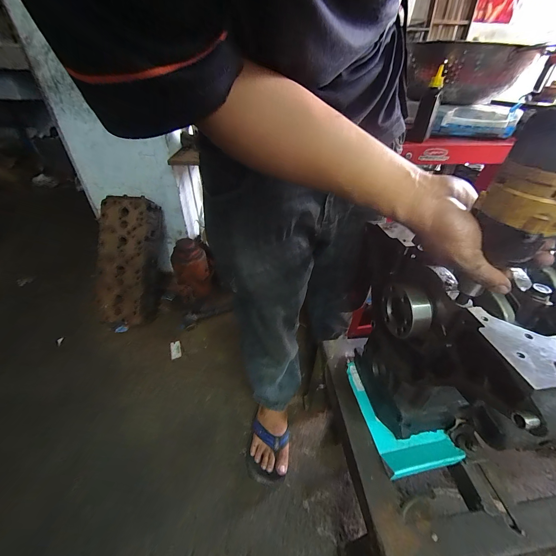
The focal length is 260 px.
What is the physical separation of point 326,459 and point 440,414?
0.418m

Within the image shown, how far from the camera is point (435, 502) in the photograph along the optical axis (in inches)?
25.01

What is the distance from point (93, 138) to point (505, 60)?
4.068 ft

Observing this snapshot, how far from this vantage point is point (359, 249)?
0.520 m

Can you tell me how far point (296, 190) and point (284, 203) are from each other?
0.025 meters

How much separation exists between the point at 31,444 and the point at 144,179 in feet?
3.318

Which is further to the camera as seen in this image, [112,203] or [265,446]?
[112,203]

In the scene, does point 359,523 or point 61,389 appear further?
point 61,389

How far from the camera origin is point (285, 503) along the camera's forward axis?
2.074 feet

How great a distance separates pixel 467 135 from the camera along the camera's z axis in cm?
62.9

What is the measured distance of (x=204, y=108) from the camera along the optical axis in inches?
8.15

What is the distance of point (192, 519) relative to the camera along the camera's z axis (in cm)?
60.7

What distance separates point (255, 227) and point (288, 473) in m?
0.666

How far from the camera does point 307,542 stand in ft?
1.915

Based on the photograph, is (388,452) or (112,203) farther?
(112,203)

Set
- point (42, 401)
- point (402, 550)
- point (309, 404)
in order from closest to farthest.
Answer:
1. point (402, 550)
2. point (309, 404)
3. point (42, 401)

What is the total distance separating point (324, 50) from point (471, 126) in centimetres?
59.4

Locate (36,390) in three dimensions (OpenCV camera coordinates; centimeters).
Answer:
(-82.9, 38.6, 87.9)

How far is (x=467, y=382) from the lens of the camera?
27.8 centimetres

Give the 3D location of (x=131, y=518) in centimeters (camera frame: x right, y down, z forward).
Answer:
(-34.9, 57.1, 60.9)

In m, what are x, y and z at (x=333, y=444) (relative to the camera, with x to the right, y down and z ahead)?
(0.158, 0.474, 0.728)

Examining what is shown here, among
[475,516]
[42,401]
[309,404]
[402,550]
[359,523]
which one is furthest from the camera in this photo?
[42,401]

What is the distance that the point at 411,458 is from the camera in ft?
1.428
